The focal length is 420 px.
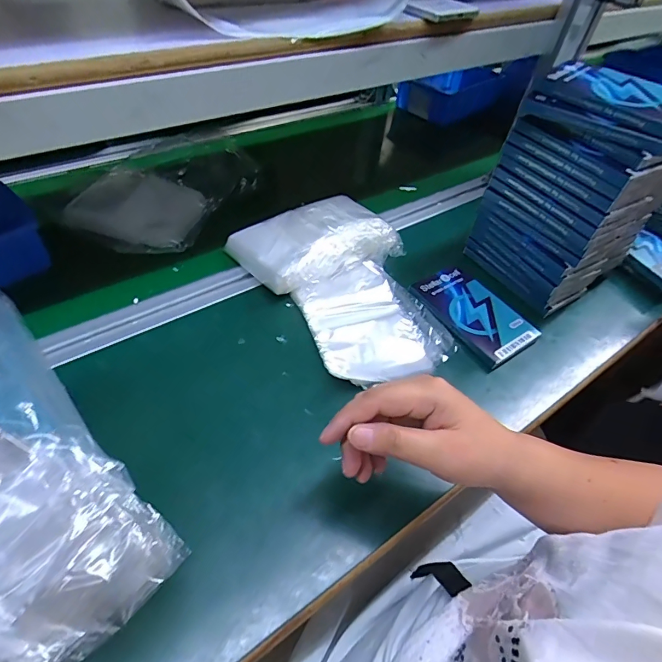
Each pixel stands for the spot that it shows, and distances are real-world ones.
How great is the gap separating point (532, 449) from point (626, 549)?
76mm

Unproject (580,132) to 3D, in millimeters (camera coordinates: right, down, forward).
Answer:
(233, -185, 396)

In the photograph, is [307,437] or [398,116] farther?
[398,116]

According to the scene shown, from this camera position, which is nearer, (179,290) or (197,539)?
(197,539)

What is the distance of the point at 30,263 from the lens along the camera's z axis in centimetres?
44.9

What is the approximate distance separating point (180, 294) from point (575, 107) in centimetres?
43.4

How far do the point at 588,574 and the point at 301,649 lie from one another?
0.896ft

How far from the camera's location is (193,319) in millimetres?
449

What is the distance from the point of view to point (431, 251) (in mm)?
596

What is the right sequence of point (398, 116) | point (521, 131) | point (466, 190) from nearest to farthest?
point (521, 131), point (466, 190), point (398, 116)

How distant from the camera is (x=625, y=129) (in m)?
0.367

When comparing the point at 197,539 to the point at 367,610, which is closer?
the point at 197,539

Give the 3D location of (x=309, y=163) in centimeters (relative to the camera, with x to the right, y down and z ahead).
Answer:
(-4.2, -32.9, 83.3)

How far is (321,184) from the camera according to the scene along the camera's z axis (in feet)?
2.887

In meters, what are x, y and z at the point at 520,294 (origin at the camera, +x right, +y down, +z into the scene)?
(0.230, -0.045, 0.514)

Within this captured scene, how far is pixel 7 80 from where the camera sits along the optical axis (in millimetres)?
278

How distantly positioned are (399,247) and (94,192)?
37.5 cm

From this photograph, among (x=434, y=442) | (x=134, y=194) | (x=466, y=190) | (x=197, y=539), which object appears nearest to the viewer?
(x=434, y=442)

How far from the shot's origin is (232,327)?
0.449 m

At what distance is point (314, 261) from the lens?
1.568ft

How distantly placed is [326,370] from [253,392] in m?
0.073

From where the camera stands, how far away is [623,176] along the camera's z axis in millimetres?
376

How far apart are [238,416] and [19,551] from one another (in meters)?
0.213
